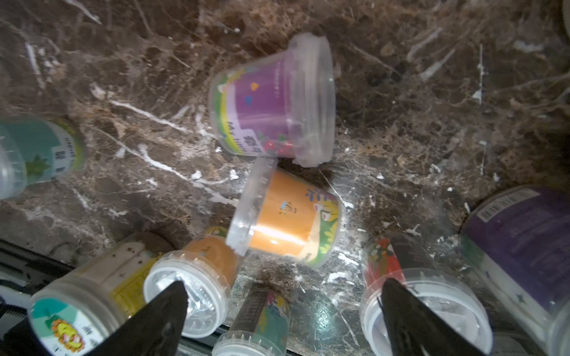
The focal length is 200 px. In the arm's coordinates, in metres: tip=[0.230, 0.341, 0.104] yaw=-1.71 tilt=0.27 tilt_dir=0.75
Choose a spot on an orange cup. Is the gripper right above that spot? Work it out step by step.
Orange cup: at (286, 221)
Going straight down, the gripper lands at: (296, 246)
Gap right in the image ≈ -0.007 m
Gap up in the image ≈ 0.016 m
Image right, in the arm's axes = (cos(yaw), sin(yaw)) = (cos(-1.71), sin(-1.71)) = (-0.139, -0.990)
Image up, in the arm's axes = (-sin(yaw), cos(yaw)) = (0.990, -0.139)
Move = gap right × image right + gap up × image up = -0.007 × (-0.139, -0.990) + 0.016 × (0.990, -0.139) = (0.017, 0.005) m
New position = tip + move = (0.230, 0.341) + (0.017, 0.005) = (0.247, 0.346) m
Length of the move = √(0.017² + 0.005²) = 0.018 m
Lined up (within 0.02 m)? 0.018 < 0.02, so yes
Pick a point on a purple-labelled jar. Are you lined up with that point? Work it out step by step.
Purple-labelled jar: at (517, 234)
Going straight down, the gripper lands at: (296, 246)
Gap right in the image ≈ 0.132 m
Gap up in the image ≈ 0.010 m
Image right, in the arm's axes = (cos(yaw), sin(yaw)) = (cos(-1.71), sin(-1.71)) = (-0.139, -0.990)
Image up, in the arm's axes = (-sin(yaw), cos(yaw)) = (0.990, -0.139)
Move = gap right × image right + gap up × image up = 0.132 × (-0.139, -0.990) + 0.010 × (0.990, -0.139) = (-0.008, -0.132) m
New position = tip + move = (0.230, 0.341) + (-0.008, -0.132) = (0.222, 0.209) m
Length of the move = √((-0.008)² + (-0.132)²) = 0.132 m
Lined up (within 0.02 m)? 0.132 ≥ 0.02, so no
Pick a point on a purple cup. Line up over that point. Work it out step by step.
Purple cup: at (270, 102)
Going straight down, the gripper lands at: (296, 246)
Gap right in the image ≈ -0.015 m
Gap up in the image ≈ 0.081 m
Image right, in the arm's axes = (cos(yaw), sin(yaw)) = (cos(-1.71), sin(-1.71)) = (-0.139, -0.990)
Image up, in the arm's axes = (-sin(yaw), cos(yaw)) = (0.990, -0.139)
Move = gap right × image right + gap up × image up = -0.015 × (-0.139, -0.990) + 0.081 × (0.990, -0.139) = (0.082, 0.004) m
New position = tip + move = (0.230, 0.341) + (0.082, 0.004) = (0.312, 0.345) m
Length of the move = √(0.082² + 0.004²) = 0.082 m
Lined up before the move (within 0.02 m)? 0.082 ≥ 0.02, so no
